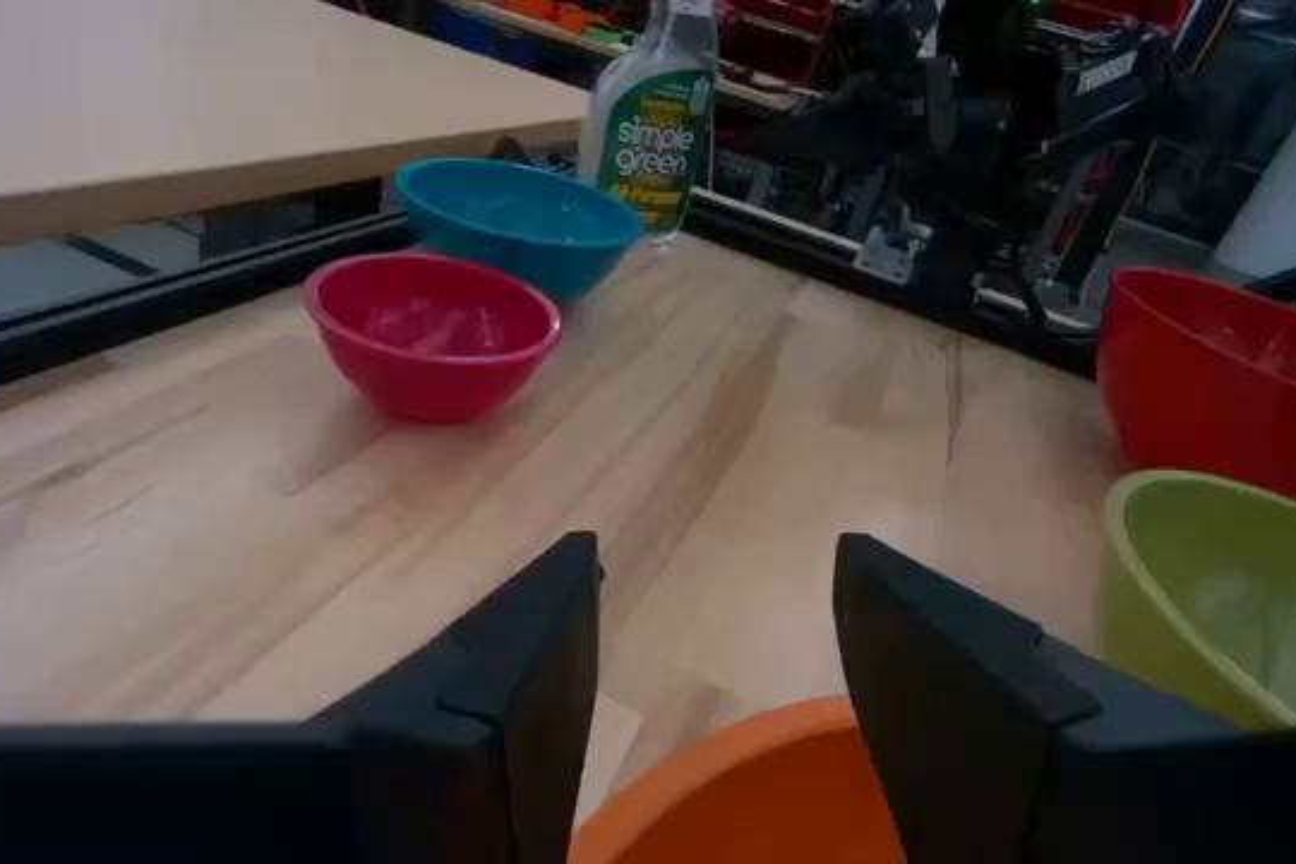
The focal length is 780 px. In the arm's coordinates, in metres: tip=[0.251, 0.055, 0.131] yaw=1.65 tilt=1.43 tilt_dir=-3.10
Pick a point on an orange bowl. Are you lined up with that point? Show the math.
Orange bowl: at (762, 795)
Spot straight below the gripper: (648, 808)
Gap right in the image ≈ 0.025 m
Gap up in the image ≈ 0.014 m
Image right, in the arm's axes = (cos(yaw), sin(yaw)) = (cos(1.65), sin(1.65)) = (-0.079, 0.997)
Image up, in the arm's axes = (-sin(yaw), cos(yaw)) = (-0.997, -0.079)
Move = gap right × image right + gap up × image up = 0.025 × (-0.079, 0.997) + 0.014 × (-0.997, -0.079) = (-0.016, 0.024) m
Goal = tip + move = (0.251, 0.055) + (-0.016, 0.024) = (0.235, 0.079) m
Distance to move = √((-0.016)² + 0.024²) = 0.029 m
Lined up (within 0.02 m)? 0.029 ≥ 0.02, so no
